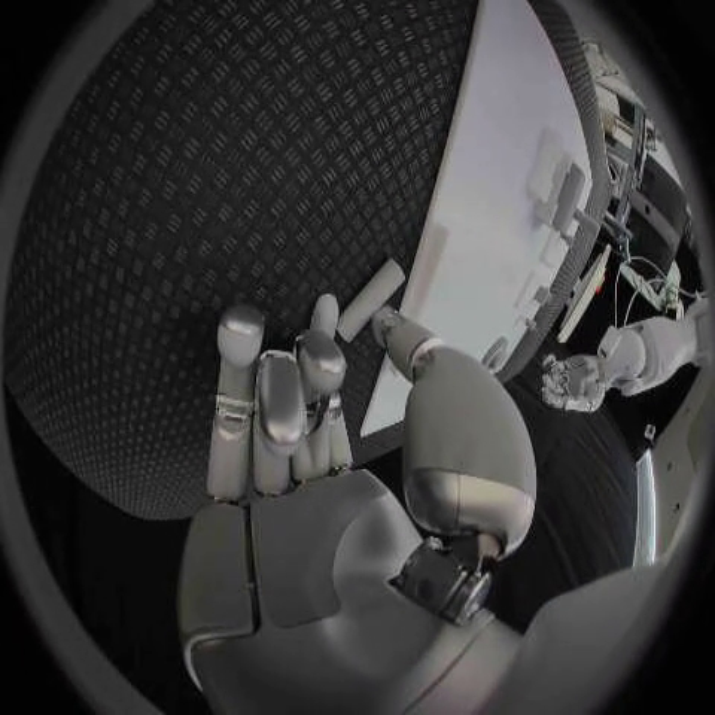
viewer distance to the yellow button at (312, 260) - Can't see any yellow button.
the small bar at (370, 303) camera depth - 12.0 centimeters.
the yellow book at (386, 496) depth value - No yellow book in view.
